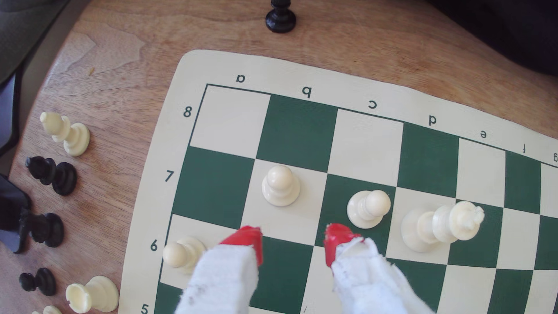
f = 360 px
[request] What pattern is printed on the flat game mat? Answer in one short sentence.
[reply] It has a checkered pattern of green and off-white squares.
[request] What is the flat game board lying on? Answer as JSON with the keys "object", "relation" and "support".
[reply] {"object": "game board", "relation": "on", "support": "wooden table"}
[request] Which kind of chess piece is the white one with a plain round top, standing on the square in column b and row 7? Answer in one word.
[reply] Pawn
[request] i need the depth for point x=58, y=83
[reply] 19.6cm
